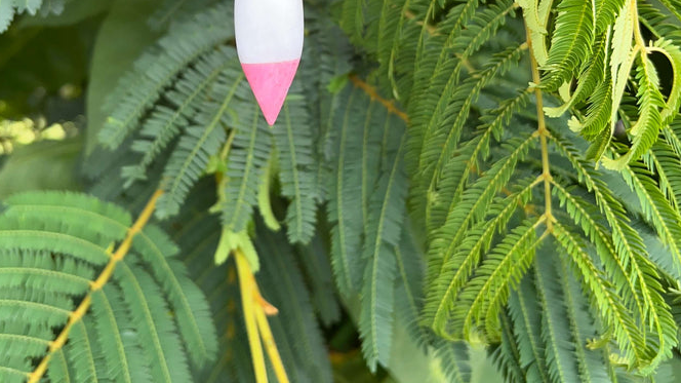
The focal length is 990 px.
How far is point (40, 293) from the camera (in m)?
0.461
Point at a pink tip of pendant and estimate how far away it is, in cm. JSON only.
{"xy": [271, 84], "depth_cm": 35.0}
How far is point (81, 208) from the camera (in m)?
0.484
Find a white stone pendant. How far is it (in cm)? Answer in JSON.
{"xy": [269, 41], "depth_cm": 34.5}
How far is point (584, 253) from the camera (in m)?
0.375
